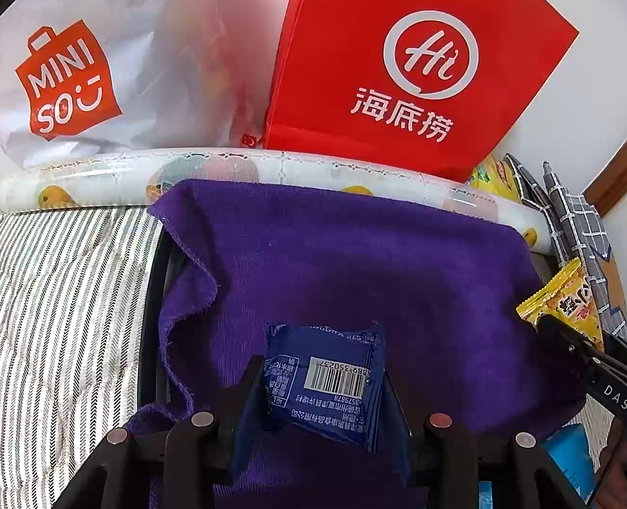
What's the depth of the small blue snack packet at (326, 385) in this frame?
1: 9.3 cm
2: 5.5 cm
Answer:
1: 9.3 cm
Give the depth of the point at (560, 358) relative to the camera.
1: 33.1 cm
2: 56.7 cm
3: 19.3 cm
4: 11.2 cm
Answer:
3: 19.3 cm
Which is nearest the camera out of the point at (457, 191) and the red paper bag at (417, 64)?
1: the point at (457, 191)
2: the red paper bag at (417, 64)
Answer:
2: the red paper bag at (417, 64)
Let me know the depth of the rolled fruit-print mat at (245, 168).
1: 12.7 cm
2: 19.8 cm
Answer:
2: 19.8 cm
The purple towel at (341, 261) — depth?
1: 101.4 cm
2: 219.8 cm
3: 21.6 cm
4: 46.8 cm
Answer:
3: 21.6 cm
Pick the farther one: the point at (76, 334) or the point at (203, 223).
1: the point at (76, 334)
2: the point at (203, 223)
Answer:
2: the point at (203, 223)
What's the straight distance from the point at (560, 358) over to the rolled fruit-print mat at (245, 168)?
1: 32.2 cm
2: 17.4 cm
Answer:
1: 32.2 cm
